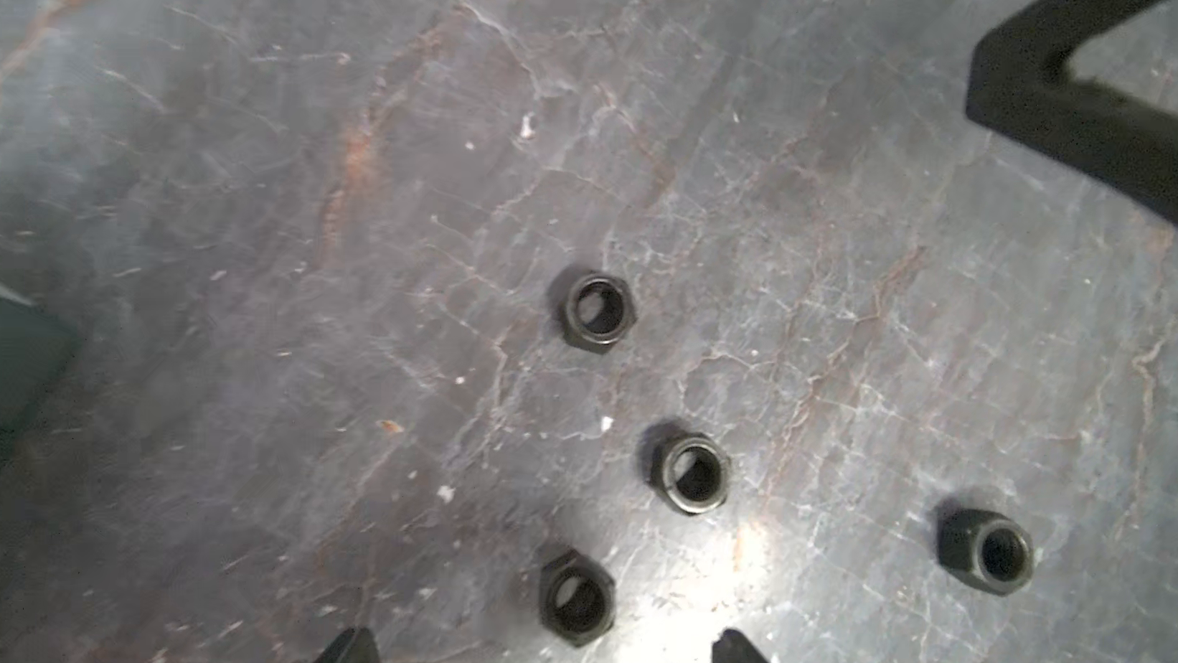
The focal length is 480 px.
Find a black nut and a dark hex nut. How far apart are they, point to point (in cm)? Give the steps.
Black nut: at (986, 554), depth ≈ 15.1 cm
Dark hex nut: at (599, 306), depth ≈ 15.4 cm
Offset across the image ≈ 14.2 cm
Depth offset = 15.4 - 15.1 = 0.3 cm
Total distance = sqrt(offset across the image^2 + depth offset^2) = sqrt(14.2^2 + 0.3^2) = 14.2 cm
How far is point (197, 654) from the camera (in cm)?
13.4
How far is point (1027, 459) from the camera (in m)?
0.162
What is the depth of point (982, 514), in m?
0.149
